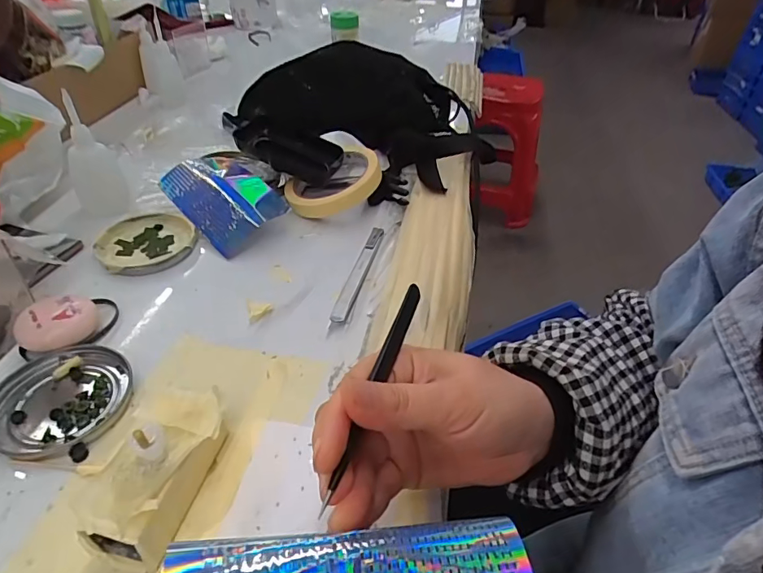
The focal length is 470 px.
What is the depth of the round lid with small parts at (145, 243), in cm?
41.7
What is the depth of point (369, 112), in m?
0.51
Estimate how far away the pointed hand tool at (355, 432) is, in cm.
21.9
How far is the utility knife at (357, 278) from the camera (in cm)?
39.3
